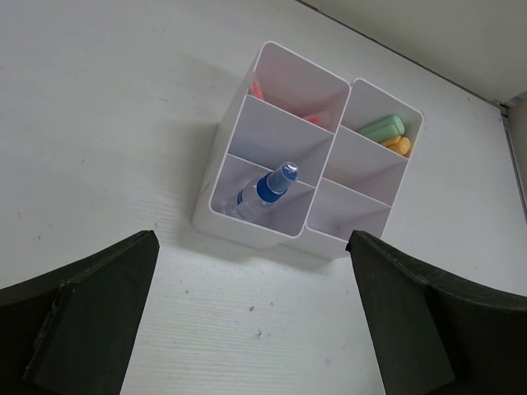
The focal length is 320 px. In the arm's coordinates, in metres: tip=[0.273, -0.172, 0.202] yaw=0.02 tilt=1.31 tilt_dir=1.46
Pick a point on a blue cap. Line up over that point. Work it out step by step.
Blue cap: pixel (272, 185)
Spot straight below the gripper: (174, 287)
Error right in the picture ≈ 0.048 m
Error up in the picture ≈ 0.068 m
Picture right, in the arm's axes = (cos(yaw), sin(yaw)) = (cos(0.02), sin(0.02)) = (1.000, 0.020)
Picture up, in the arm's axes = (-sin(yaw), cos(yaw)) = (-0.020, 1.000)
Move = error right · picture right + error up · picture up = 0.048 · (1.000, 0.020) + 0.068 · (-0.020, 1.000) = (0.047, 0.069) m
Goal = tip + move = (0.273, -0.172) + (0.047, 0.069) = (0.320, -0.103) m
Distance to move = √(0.047² + 0.069²) = 0.083 m
Lined up before the move (within 0.02 m)? 0.083 ≥ 0.02, so no
